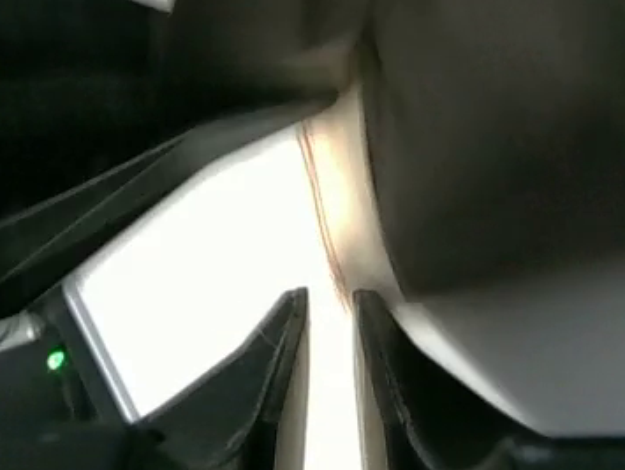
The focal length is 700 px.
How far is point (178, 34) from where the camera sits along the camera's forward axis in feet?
0.335

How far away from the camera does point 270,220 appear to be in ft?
0.618

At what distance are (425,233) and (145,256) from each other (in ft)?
0.596

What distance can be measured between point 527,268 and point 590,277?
1.2cm

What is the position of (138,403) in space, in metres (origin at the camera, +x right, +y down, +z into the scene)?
(-0.090, 0.087, 0.371)

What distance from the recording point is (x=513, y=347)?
13.3 centimetres

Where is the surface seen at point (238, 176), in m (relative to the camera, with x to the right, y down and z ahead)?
(-0.021, -0.017, 0.199)

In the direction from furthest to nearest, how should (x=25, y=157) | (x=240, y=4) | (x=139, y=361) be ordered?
1. (x=139, y=361)
2. (x=240, y=4)
3. (x=25, y=157)

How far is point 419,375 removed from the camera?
0.308 feet

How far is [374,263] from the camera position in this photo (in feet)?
0.511

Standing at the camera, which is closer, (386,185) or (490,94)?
(490,94)

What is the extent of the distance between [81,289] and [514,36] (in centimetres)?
34.4

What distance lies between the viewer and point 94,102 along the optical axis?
90mm

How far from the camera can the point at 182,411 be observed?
0.268 feet

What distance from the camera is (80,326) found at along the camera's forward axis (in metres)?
0.408

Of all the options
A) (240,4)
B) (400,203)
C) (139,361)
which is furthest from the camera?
(139,361)

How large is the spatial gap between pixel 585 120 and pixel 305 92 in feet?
0.169

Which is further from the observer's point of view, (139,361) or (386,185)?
(139,361)

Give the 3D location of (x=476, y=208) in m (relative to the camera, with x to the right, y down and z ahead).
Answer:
(0.030, -0.005, 0.127)

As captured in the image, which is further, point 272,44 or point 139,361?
point 139,361

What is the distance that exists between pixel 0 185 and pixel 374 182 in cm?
8.4

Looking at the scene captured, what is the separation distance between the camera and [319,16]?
0.385ft

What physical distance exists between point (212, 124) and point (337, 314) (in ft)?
0.251
